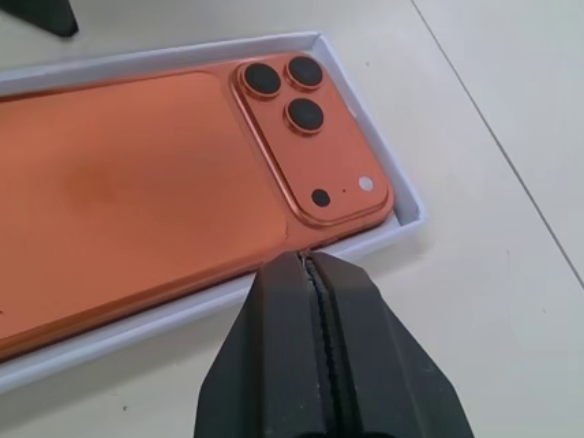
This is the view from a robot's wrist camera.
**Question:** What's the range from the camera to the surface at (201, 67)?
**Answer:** 20.9 cm.

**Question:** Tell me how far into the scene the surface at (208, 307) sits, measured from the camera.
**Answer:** 17.1 cm.

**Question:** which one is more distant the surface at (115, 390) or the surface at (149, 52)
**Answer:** The surface at (149, 52).

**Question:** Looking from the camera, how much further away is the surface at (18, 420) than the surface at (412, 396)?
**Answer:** 8.2 cm.

